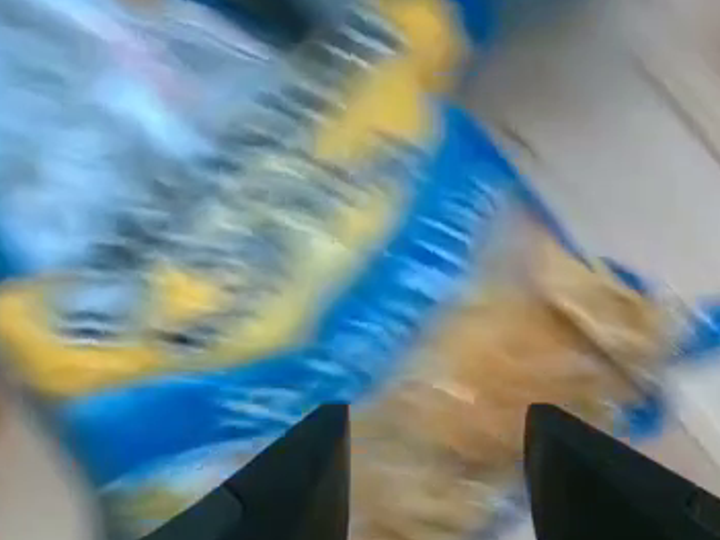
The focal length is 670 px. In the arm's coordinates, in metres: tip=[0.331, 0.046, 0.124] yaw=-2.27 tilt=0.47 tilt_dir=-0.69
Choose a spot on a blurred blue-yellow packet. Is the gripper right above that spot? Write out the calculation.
Blurred blue-yellow packet: pixel (224, 253)
Going straight down, the gripper lands at: (430, 424)
Gap right in the picture ≈ -0.044 m
Gap up in the picture ≈ 0.036 m
Picture right, in the arm's axes = (cos(yaw), sin(yaw)) = (cos(-2.27), sin(-2.27)) = (-0.644, -0.765)
Picture up, in the arm's axes = (-sin(yaw), cos(yaw)) = (0.765, -0.644)
Move = gap right × picture right + gap up × picture up = -0.044 × (-0.644, -0.765) + 0.036 × (0.765, -0.644) = (0.056, 0.010) m
Goal = tip + move = (0.331, 0.046) + (0.056, 0.010) = (0.387, 0.056) m
Distance to move = √(0.056² + 0.010²) = 0.057 m
Lined up (within 0.02 m)? 0.057 ≥ 0.02, so no
